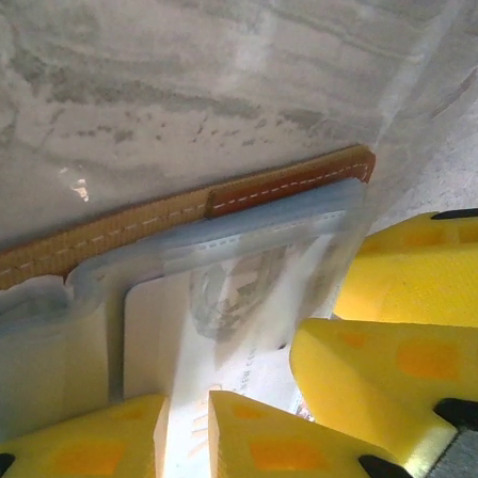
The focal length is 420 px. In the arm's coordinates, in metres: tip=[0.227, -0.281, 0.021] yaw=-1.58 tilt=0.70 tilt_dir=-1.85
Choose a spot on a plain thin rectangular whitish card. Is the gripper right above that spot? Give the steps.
Plain thin rectangular whitish card: at (148, 331)
Going straight down, the gripper lands at: (182, 411)
Offset right in the picture ~ -0.006 m
Offset up in the picture ~ 0.028 m
Picture right, in the arm's axes = (cos(yaw), sin(yaw)) = (cos(-1.58), sin(-1.58)) = (-0.009, -1.000)
Picture up, in the arm's axes = (-sin(yaw), cos(yaw)) = (1.000, -0.009)
Move = offset right * picture right + offset up * picture up = -0.006 * (-0.009, -1.000) + 0.028 * (1.000, -0.009) = (0.028, 0.006) m
New position = tip + move = (0.227, -0.281) + (0.028, 0.006) = (0.255, -0.275) m
Length of the move = sqrt(0.028**2 + 0.006**2) = 0.029 m
Lined up (within 0.02 m)? 0.029 >= 0.02, so no
